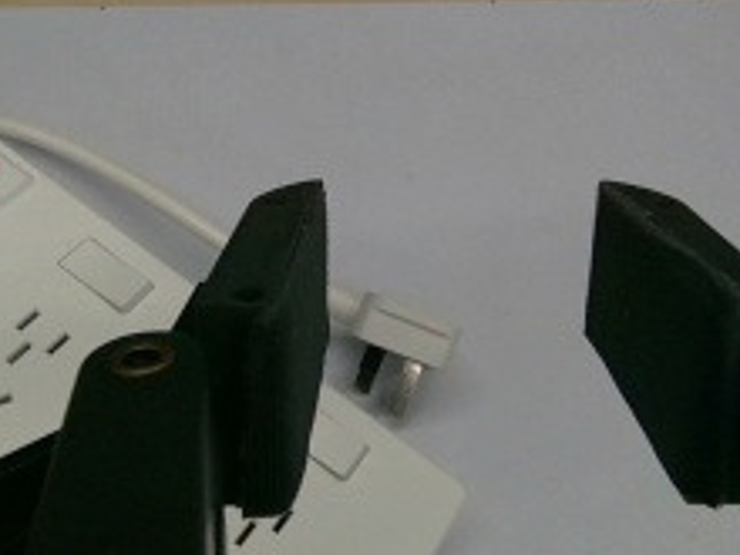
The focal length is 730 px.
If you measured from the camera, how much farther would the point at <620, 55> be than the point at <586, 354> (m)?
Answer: 0.091
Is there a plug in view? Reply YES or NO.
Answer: YES.
